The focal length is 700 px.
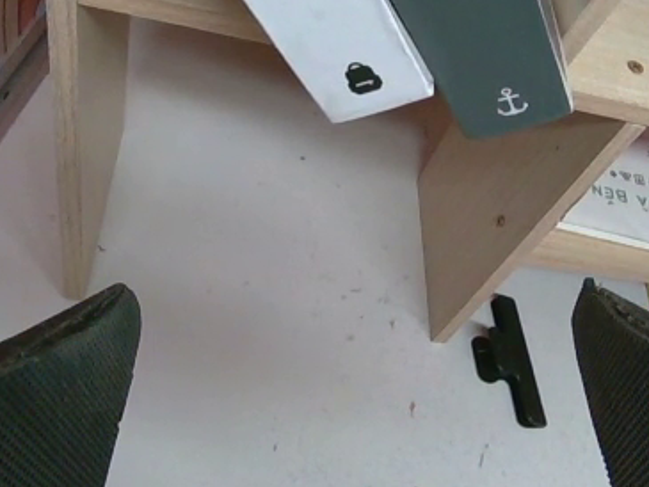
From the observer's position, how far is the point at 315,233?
52.8 centimetres

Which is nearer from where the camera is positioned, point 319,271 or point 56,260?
point 56,260

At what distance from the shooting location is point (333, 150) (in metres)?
0.578

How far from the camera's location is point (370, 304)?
0.506m

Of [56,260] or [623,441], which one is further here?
[56,260]

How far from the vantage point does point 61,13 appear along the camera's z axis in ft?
0.882

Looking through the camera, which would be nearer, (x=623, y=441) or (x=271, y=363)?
(x=623, y=441)

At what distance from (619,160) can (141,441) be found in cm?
34.7

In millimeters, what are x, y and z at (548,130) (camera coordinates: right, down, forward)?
(122, -62, 373)

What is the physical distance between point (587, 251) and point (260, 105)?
0.296 meters

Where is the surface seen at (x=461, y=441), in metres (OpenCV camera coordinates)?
(0.092, 0.132, 0.466)

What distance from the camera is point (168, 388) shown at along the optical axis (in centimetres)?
43.8

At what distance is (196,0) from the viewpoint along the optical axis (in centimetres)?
26.2

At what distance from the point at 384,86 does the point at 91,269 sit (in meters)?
0.305

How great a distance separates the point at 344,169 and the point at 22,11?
315 millimetres

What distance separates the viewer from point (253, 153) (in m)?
0.554

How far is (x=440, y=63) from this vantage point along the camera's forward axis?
0.737 feet
